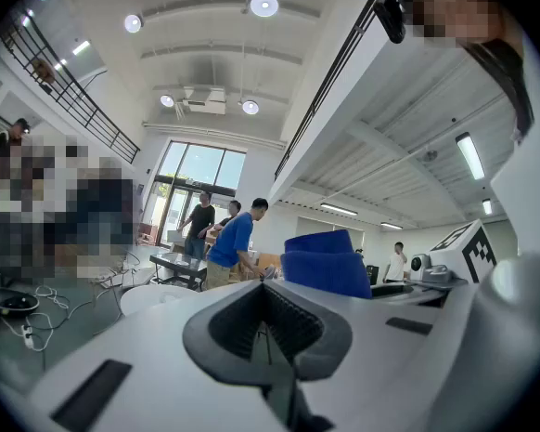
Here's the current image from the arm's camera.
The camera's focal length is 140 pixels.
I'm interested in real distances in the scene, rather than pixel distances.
Operator: Distance between the spot at 158,248 and the spot at 188,136 please
Tell me briefly.
Robot: Just about 459cm.
Operator: Distance between the spot at 204,124 and the spot at 296,115 please
Tell me briefly.
Robot: Just about 353cm.
Operator: Distance between the spot at 229,231 and the spot at 349,156 please
Tell me briefly.
Robot: Just about 210cm.
Operator: Tell me how far into the scene the spot at 188,136 sits, measured from the camera. Tell me briefly.
Robot: Maybe 477cm.
Operator: The spot at 349,156 further away than the spot at 204,124? Answer yes or no.
Robot: no
Operator: camera-to-spot at 296,115 minus camera-to-spot at 284,174? Tell me briefly.
Robot: My estimate is 86cm.
Operator: Quick one: depth of the spot at 229,231? Tell me briefly.
Robot: It's 134cm away.
